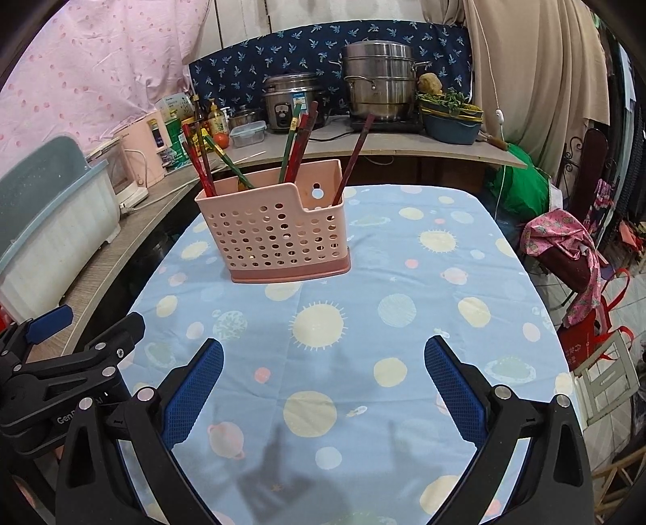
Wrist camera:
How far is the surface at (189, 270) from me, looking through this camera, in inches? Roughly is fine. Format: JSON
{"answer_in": 16}
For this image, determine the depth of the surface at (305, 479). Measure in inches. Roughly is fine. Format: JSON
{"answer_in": 7}
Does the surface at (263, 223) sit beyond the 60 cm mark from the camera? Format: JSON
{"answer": false}
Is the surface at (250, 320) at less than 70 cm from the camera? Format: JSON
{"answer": true}
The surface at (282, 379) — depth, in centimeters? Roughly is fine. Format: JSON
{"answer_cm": 25}
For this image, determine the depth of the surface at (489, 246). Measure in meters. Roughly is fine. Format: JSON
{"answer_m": 0.36}
